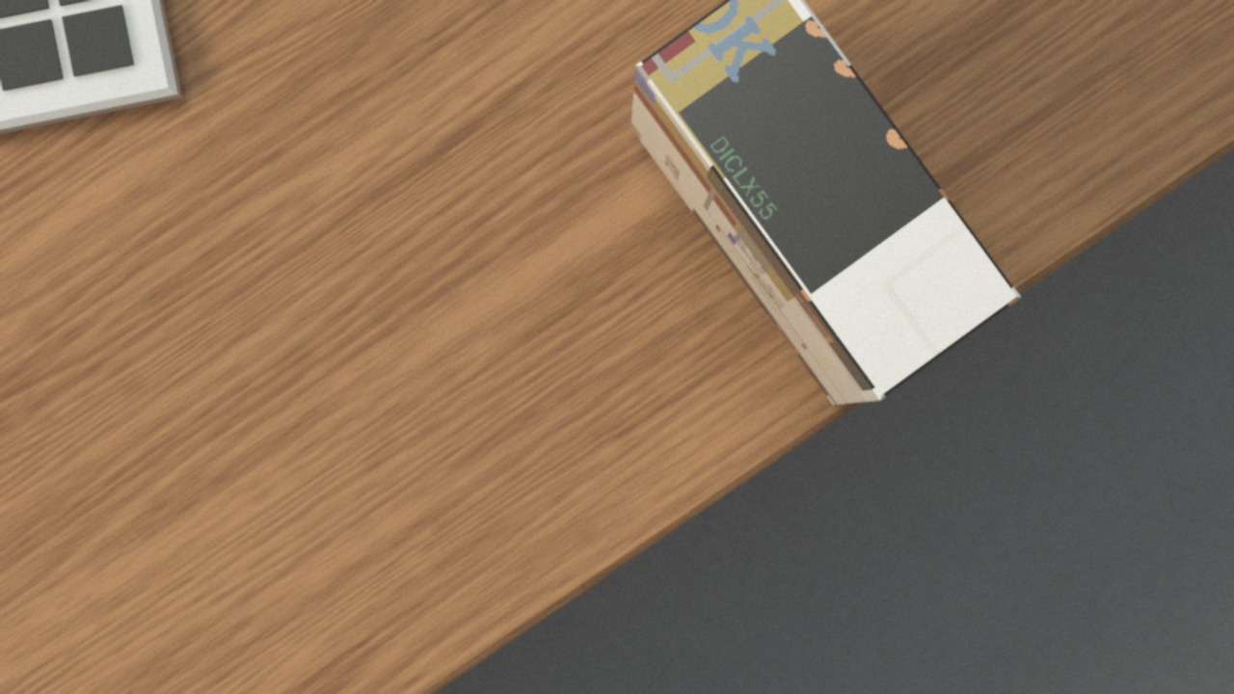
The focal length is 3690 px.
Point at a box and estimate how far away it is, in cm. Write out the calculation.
Position in the image: (814, 197)
Opposite edges: (690, 26), (934, 360)
Span in pixels = sqrt((934 - 690)**2 + (360 - 26)**2) = 414 px
True span ~ 9.1 cm
Depth = focal length * true span / span in pixels = 3690 * 9.1 / 414 = 81.1 cm
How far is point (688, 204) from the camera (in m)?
0.978
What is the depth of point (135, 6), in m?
0.973
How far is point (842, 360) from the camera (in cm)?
84.1
